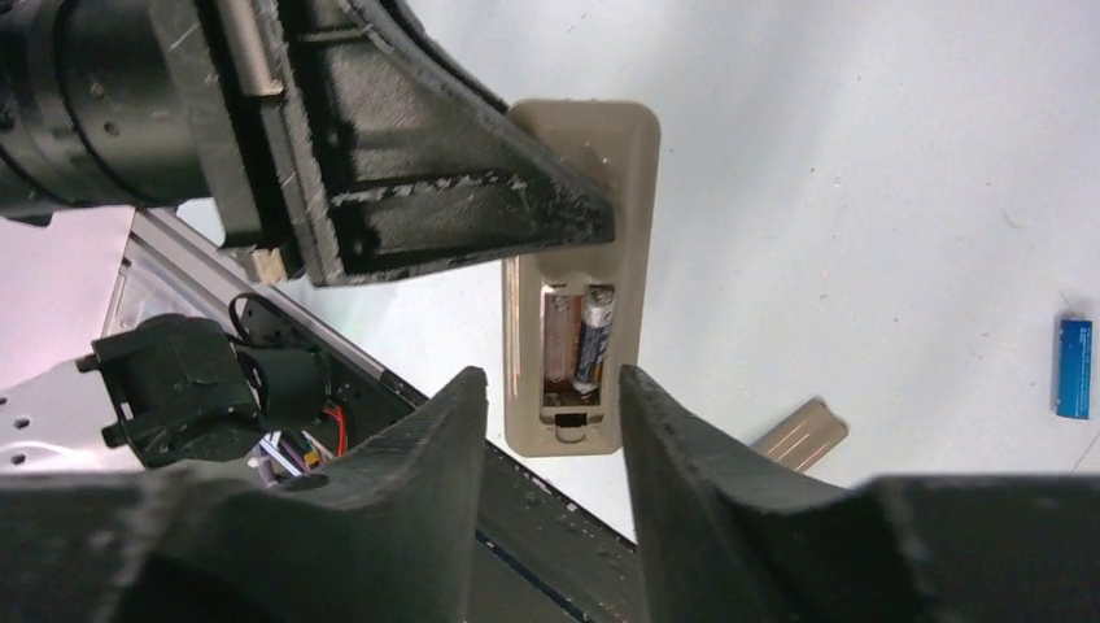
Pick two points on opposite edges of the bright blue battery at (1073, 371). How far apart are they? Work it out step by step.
True span ≈ 4.2 cm
Endpoints: (1072, 417), (1076, 319)
Apparent span = √((1076 − 1072)² + (417 − 319)²) = 98 px
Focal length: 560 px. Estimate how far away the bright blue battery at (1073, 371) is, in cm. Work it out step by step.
Distance from the camera = focal length × true span ÷ apparent span = 560 × 4.2 ÷ 98 = 24.0 cm
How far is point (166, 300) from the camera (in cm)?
54.9
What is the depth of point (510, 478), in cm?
37.2
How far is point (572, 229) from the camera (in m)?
0.163
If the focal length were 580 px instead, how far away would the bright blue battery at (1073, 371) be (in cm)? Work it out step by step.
Distance from the camera = focal length × true span ÷ apparent span = 580 × 4.2 ÷ 98 = 24.9 cm
